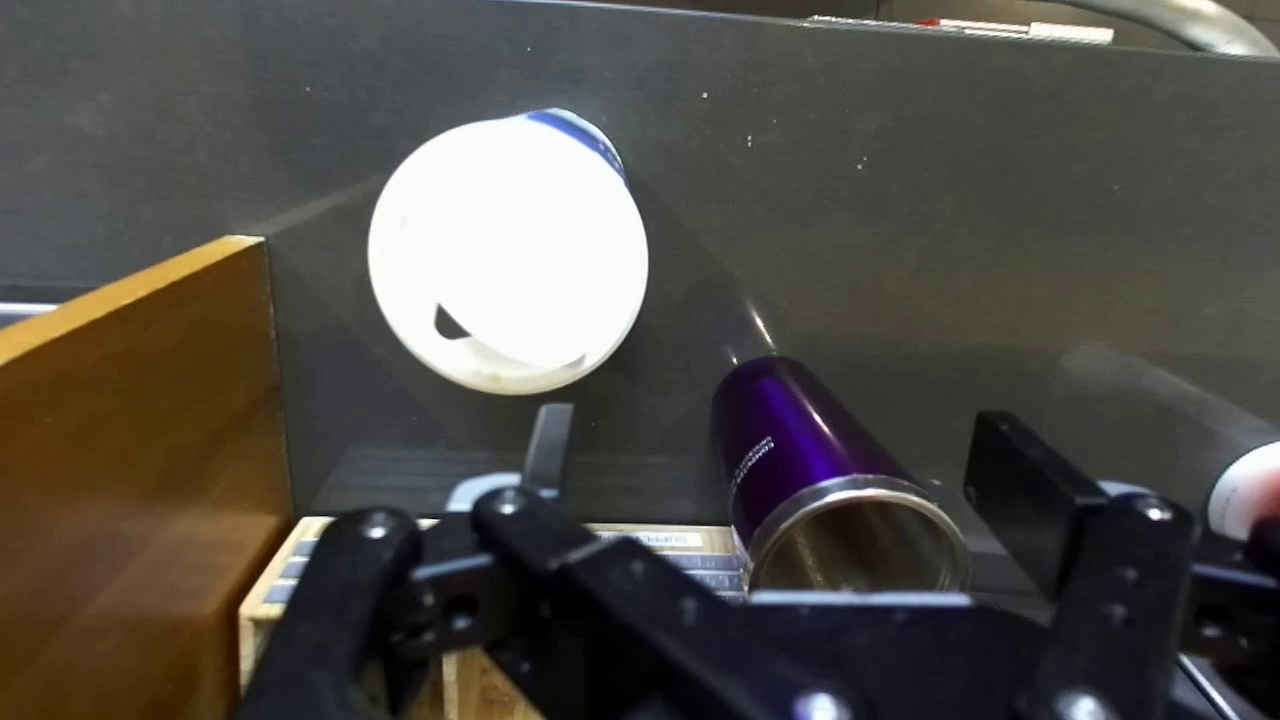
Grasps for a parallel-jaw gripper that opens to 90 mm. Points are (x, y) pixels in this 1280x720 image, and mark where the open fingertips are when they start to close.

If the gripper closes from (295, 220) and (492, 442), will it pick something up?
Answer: No

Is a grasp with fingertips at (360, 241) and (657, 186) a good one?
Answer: Yes

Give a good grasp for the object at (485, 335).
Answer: [[380, 167], [644, 329]]

